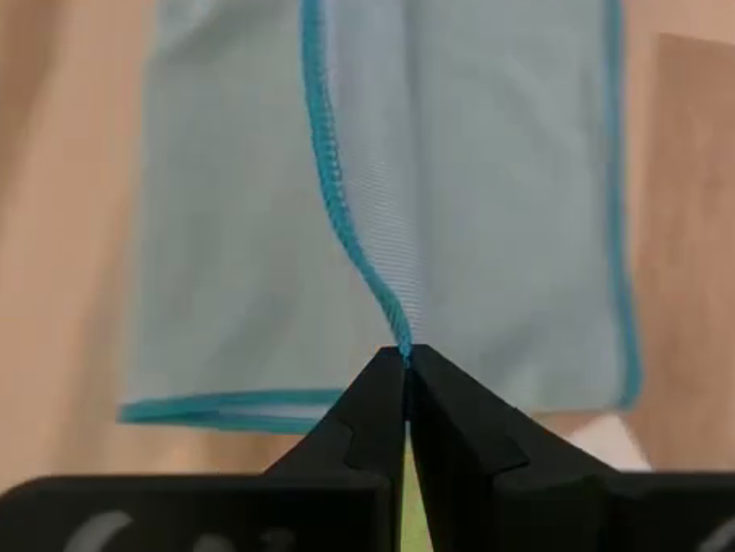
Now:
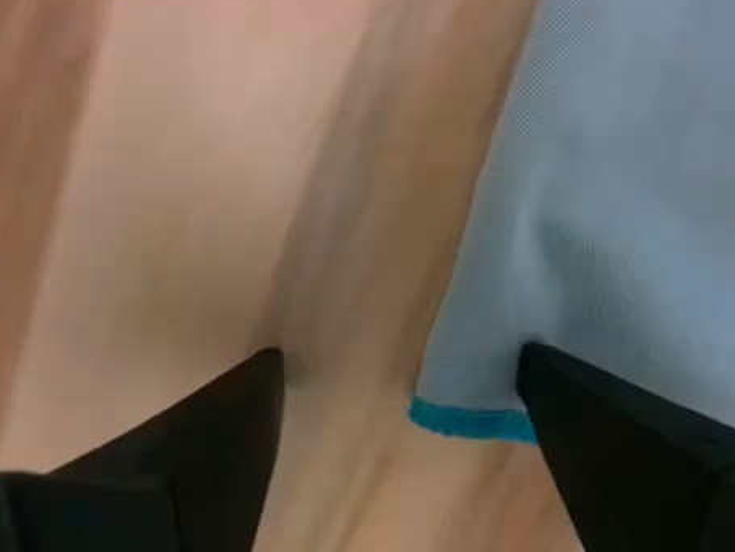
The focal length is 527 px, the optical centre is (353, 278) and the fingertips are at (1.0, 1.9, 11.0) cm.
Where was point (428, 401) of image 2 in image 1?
[143, 401]
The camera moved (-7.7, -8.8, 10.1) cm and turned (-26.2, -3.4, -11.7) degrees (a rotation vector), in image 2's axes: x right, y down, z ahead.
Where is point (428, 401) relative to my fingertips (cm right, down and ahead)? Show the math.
Same point in image 1: (143, 401)
Lens distortion: small
Without the rotation = (143, 401) rotated by (26.2, 3.4, 11.7) degrees = (180, 115)
Parallax in y = 115 − 401 = -286 px
Pixels from centre = 115 − 278 = -163 px
Depth = (focal length × move down − pixels from centre × move ahead) ÷ parallax = (527 × (-8.8) − (-163) × 10.1) ÷ (-286) = (-4637.6 − (-1646.3)) ÷ (-286) = -2991.3 ÷ (-286) = 10.5 cm
Right of the camera = (x − centre x) × depth ÷ focal length = (428 − 353) × 10.5 ÷ 527 = 1.5 cm
Down from the camera = (y − centre y) × depth ÷ focal length = (401 − 278) × 10.5 ÷ 527 = 2.5 cm
Offset = (right, down, depth) − fingertips = (1.5, 2.5, 10.5) − (1.0, 1.9, 11.0) = (0.5, 0.6, -0.5) cm
Between the fingers? yes
